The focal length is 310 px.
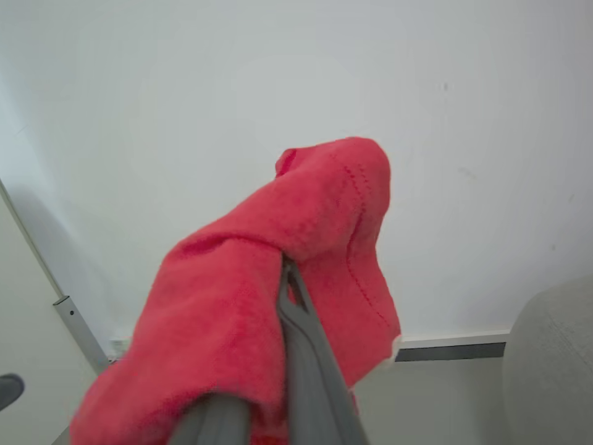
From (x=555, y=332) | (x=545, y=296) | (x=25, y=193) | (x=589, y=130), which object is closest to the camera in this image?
(x=555, y=332)

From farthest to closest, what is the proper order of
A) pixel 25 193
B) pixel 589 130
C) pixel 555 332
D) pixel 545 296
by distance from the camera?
pixel 25 193
pixel 589 130
pixel 545 296
pixel 555 332

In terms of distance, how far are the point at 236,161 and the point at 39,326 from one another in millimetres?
661

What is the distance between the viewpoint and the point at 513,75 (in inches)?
20.12

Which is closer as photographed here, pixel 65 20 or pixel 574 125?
pixel 574 125

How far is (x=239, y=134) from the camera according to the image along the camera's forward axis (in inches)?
25.33

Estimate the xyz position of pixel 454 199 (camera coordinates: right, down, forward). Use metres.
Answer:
(0.298, -0.042, 0.594)

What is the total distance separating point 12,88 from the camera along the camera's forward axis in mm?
722

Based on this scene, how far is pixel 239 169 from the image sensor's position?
66.9cm

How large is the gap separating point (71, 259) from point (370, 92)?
970 mm

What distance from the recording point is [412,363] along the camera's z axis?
72.8 centimetres

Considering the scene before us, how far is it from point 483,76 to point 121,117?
2.405 feet

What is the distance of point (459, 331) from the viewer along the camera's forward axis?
0.683 meters

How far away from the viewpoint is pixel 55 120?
2.394 ft

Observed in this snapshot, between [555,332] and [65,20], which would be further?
[65,20]

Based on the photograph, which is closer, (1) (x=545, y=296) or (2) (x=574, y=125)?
(1) (x=545, y=296)

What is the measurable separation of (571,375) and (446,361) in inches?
18.12

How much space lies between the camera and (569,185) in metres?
0.544

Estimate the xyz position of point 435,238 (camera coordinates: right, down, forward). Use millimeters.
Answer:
(279, 34, 627)

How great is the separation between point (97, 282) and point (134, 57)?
0.671m

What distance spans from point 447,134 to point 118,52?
68.5 centimetres

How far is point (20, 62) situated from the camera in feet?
2.266

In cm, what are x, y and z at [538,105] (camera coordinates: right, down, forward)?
(39.4, -19.0, 51.7)
